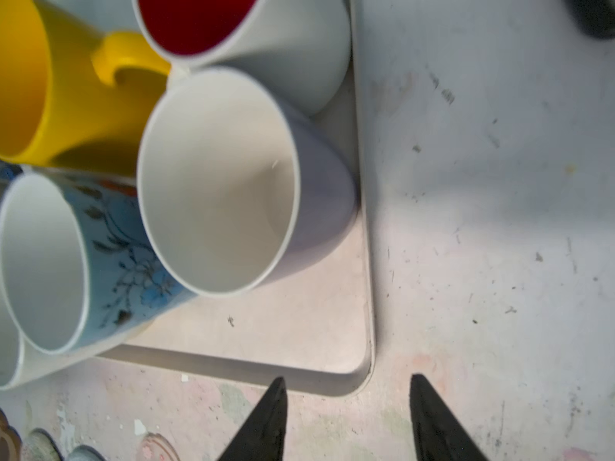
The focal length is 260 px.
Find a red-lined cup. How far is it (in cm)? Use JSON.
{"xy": [284, 40], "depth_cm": 11.5}
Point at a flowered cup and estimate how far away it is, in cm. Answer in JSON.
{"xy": [89, 282], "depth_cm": 11.4}
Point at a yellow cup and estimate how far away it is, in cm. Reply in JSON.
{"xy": [68, 87], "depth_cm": 12.6}
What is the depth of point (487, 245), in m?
0.153
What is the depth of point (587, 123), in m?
0.133
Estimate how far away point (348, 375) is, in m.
0.189
